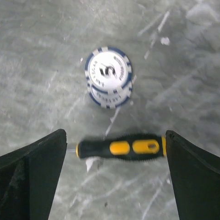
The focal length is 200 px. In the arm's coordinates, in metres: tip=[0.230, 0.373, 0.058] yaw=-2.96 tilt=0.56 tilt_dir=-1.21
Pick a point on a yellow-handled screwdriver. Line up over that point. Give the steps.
Yellow-handled screwdriver: pixel (122, 147)
Going straight down, the gripper lands at: (122, 114)
Error right in the picture ≈ 0.003 m
Error up in the picture ≈ -0.023 m
Picture right, in the arm's axes = (cos(yaw), sin(yaw)) = (cos(-2.96), sin(-2.96)) = (-0.984, -0.181)
Picture up, in the arm's axes = (-sin(yaw), cos(yaw)) = (0.181, -0.984)
Move = error right × picture right + error up × picture up = 0.003 × (-0.984, -0.181) + (-0.023) × (0.181, -0.984) = (-0.007, 0.022) m
Target = tip + move = (0.230, 0.373) + (-0.007, 0.022) = (0.223, 0.395) m
Length of the move = √((-0.007)² + 0.022²) = 0.023 m
Lined up already (within 0.02 m)? 0.023 ≥ 0.02, so no
